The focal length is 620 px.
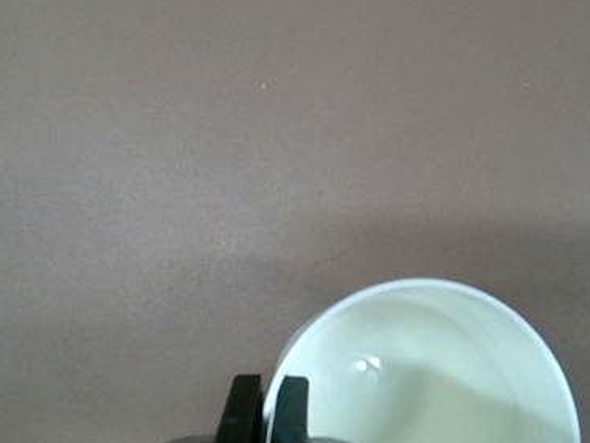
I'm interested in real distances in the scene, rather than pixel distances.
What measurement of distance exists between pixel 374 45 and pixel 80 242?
0.139 m

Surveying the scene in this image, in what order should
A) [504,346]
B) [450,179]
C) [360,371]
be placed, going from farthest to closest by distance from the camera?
[450,179] > [360,371] > [504,346]

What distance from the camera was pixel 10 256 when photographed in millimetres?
251

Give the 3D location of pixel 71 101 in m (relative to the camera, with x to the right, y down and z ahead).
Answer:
(-0.090, -0.049, 0.250)

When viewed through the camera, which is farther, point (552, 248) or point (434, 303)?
point (552, 248)

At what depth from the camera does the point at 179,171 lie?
0.800ft

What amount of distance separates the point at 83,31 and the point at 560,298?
0.698 ft

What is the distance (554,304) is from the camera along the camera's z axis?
22.5 cm

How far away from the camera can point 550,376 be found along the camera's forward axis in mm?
157

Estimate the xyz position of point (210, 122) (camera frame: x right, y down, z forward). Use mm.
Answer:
(-33, -39, 243)

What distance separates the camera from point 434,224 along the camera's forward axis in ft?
0.758

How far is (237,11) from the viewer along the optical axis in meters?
0.243

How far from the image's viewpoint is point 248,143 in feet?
0.791

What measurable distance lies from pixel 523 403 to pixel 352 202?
0.097m

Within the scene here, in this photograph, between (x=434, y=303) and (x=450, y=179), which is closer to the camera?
(x=434, y=303)

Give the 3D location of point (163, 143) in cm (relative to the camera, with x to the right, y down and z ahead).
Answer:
(-5.2, -3.1, 24.5)

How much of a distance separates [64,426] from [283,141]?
0.141 metres

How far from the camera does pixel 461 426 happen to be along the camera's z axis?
0.614 feet

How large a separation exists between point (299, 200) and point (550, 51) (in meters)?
0.110

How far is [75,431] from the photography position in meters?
0.246

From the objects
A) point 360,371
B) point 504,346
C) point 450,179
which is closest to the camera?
point 504,346

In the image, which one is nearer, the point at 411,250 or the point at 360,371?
the point at 360,371

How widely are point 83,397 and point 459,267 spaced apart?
0.504 feet
